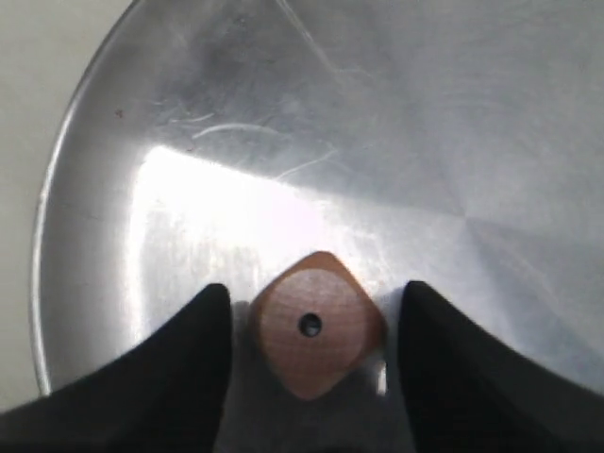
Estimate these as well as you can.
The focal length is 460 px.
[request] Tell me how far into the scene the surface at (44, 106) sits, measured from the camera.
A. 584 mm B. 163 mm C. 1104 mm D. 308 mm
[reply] B
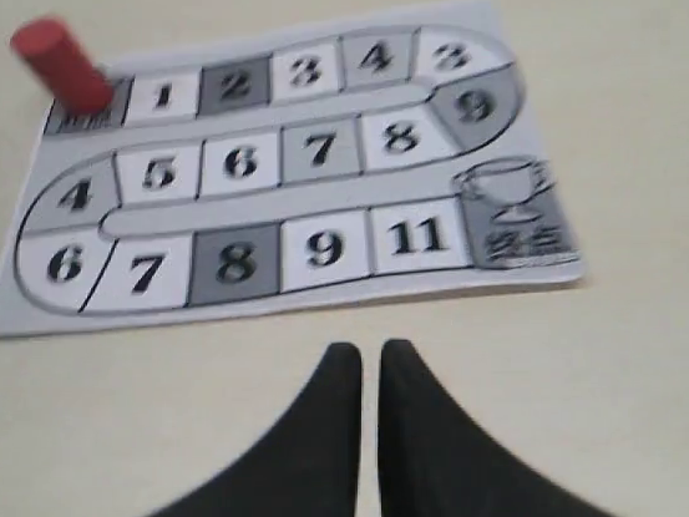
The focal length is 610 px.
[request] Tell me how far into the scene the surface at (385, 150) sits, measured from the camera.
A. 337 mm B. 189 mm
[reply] A
